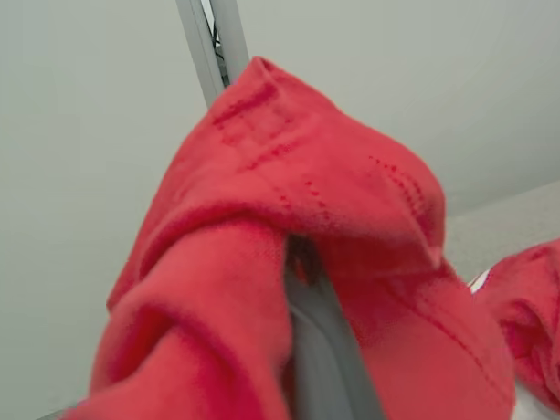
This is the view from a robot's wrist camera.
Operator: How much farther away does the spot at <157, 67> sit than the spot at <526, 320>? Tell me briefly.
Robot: Looks like 34.9 centimeters.
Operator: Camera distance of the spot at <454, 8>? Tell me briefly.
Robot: Roughly 68.2 centimeters.
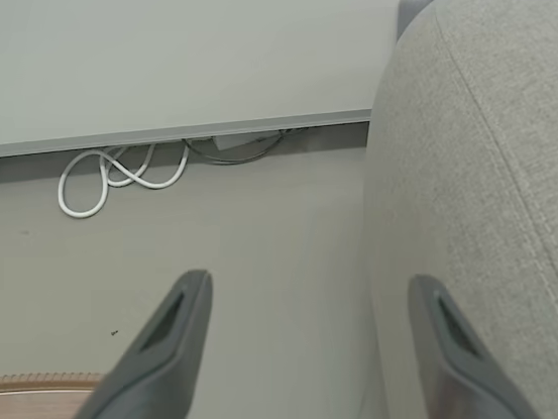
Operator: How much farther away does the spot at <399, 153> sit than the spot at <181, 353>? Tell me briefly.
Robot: Looks like 22.7 centimeters.
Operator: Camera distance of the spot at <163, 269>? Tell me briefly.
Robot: Roughly 64.0 centimeters.
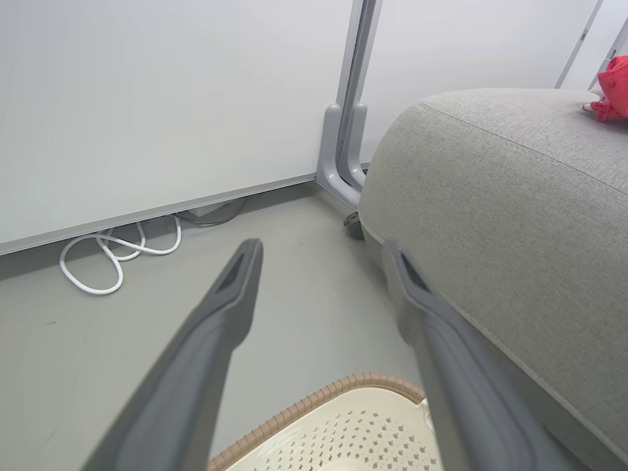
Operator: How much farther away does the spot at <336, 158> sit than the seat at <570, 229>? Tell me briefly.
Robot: Looks like 50.1 centimeters.
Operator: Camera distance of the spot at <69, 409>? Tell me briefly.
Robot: Roughly 39.3 centimeters.
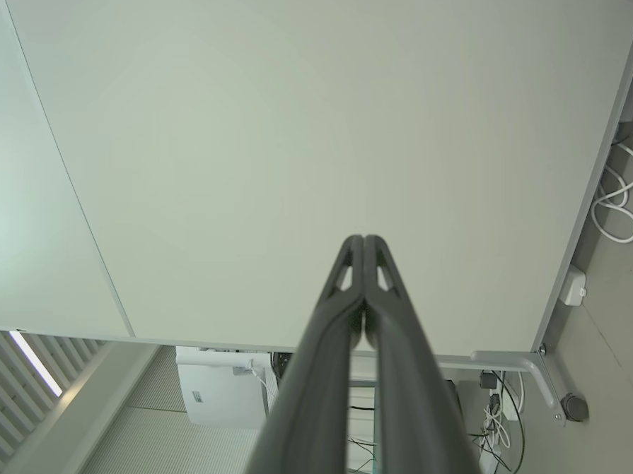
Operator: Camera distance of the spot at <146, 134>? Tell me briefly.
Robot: Roughly 75.2 centimeters.
